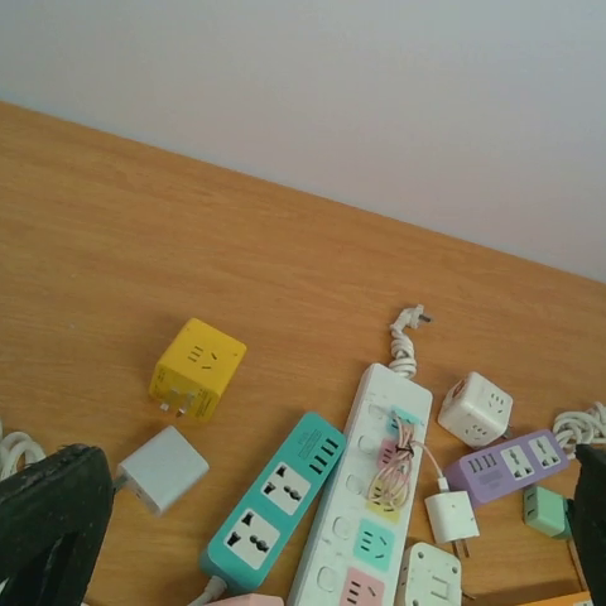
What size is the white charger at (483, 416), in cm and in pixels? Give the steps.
Physical size ≈ 7.2 cm
Edges: (450, 392), (505, 432)
Size in the image = √((505 - 450)² + (432 - 392)²) = 68 px
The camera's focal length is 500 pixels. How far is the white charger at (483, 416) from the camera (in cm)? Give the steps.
Depth = focal length × physical size / size in the image = 500 × 7.2 / 68 = 52.9 cm
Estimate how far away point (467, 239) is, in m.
0.848
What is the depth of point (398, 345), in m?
0.587
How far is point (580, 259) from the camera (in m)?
0.906
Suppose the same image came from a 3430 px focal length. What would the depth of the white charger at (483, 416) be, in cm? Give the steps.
Depth = focal length × physical size / size in the image = 3430 × 7.2 / 68 = 363.2 cm
